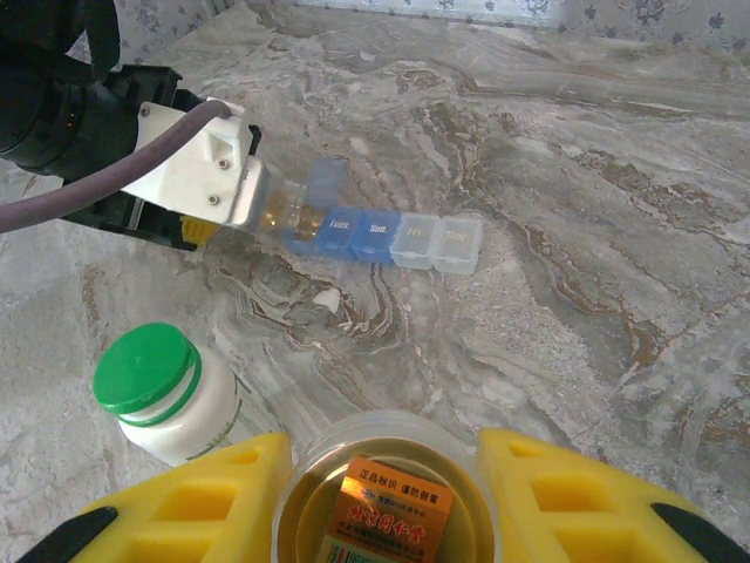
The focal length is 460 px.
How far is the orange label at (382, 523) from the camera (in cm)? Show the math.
True size ~ 1.8 cm
Edges: (334, 507), (439, 542)
Size in pixels = sqrt((439 - 334)**2 + (542 - 507)**2) = 111 px
Distance = focal length * true size / size in pixels = 460 * 1.8 / 111 = 7.5 cm
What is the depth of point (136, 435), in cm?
18.4
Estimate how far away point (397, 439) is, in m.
0.08
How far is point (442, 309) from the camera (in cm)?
30.2
